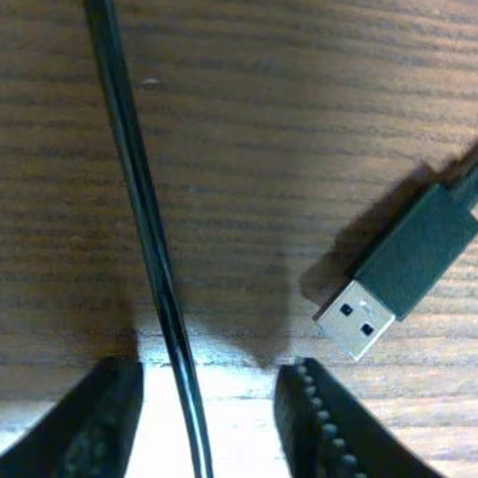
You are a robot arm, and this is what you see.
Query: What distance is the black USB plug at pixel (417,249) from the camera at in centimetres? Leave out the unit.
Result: 9.7
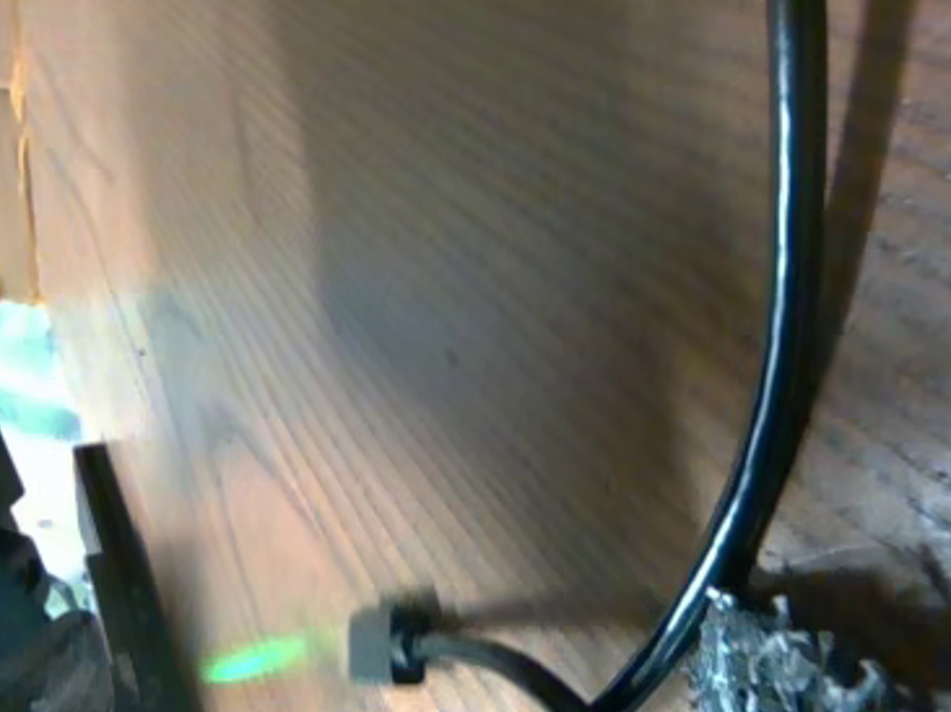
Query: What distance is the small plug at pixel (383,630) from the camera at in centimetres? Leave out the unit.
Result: 16.9
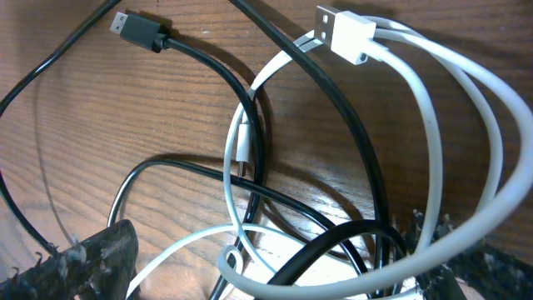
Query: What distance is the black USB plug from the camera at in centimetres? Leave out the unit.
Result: 14.1
